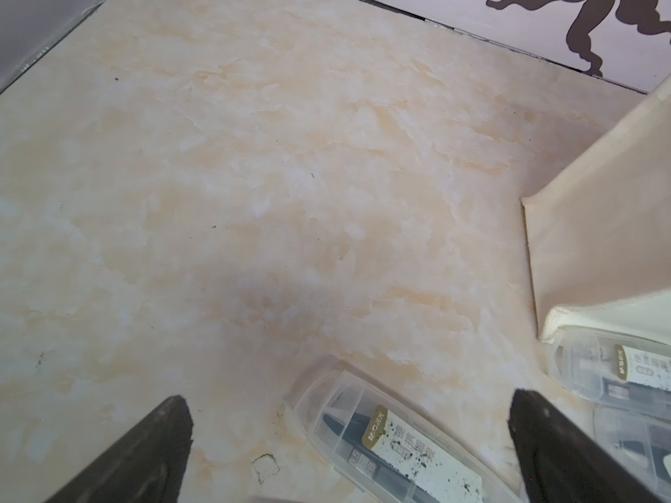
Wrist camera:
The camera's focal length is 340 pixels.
[request] Looking at this photo, what's the depth of point 438,129 in cm? Return JSON.
[reply] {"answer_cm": 33.5}
[request] how far behind point 30,142, depth-wise, is point 271,8 in cm? Return JSON.
[reply] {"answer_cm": 11.6}
[request] Is point 163,28 at a shallower depth than point 641,253? Return JSON.
[reply] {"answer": false}
[request] Point 571,312 — depth in cm? Return JSON.
[reply] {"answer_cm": 23.9}
[request] Point 571,312 and point 271,8: distance in cm? Return JSON.
[reply] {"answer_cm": 41.3}
